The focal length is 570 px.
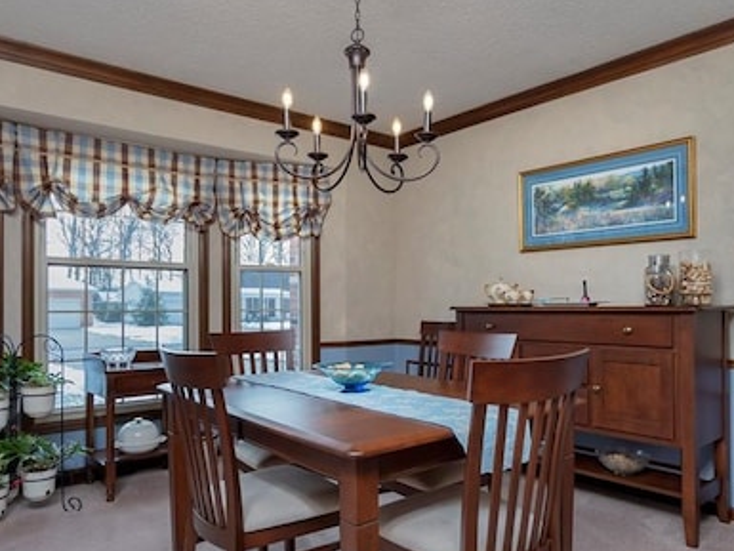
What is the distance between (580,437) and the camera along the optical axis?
3.40m

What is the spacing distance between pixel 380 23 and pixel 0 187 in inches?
88.8

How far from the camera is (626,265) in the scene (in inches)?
129

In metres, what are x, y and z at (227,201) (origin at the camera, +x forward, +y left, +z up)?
(4.08, 0.98, 0.51)

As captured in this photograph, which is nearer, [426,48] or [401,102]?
[426,48]

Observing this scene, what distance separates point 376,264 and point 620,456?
2448 millimetres

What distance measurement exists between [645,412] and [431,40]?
2179mm

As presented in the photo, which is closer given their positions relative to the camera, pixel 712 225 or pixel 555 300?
pixel 712 225

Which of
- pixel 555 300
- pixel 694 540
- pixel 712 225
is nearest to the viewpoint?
pixel 694 540

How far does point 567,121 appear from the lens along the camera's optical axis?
3.60 m

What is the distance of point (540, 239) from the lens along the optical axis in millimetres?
3706

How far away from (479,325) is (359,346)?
140 centimetres

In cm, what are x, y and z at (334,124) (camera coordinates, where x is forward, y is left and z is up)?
(439, 24, 113)

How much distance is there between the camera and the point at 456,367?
8.49ft

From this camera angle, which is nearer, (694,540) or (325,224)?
(694,540)

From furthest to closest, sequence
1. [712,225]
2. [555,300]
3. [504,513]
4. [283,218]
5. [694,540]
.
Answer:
[283,218]
[555,300]
[712,225]
[694,540]
[504,513]

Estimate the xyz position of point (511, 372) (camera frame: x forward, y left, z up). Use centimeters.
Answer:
(134, -35, -23)

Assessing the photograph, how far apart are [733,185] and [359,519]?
2600 mm

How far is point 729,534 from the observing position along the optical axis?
258 cm

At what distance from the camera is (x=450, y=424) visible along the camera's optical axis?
1644 mm

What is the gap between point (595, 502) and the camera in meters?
3.03

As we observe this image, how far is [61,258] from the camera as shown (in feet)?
11.6

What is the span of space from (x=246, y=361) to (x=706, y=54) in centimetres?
287
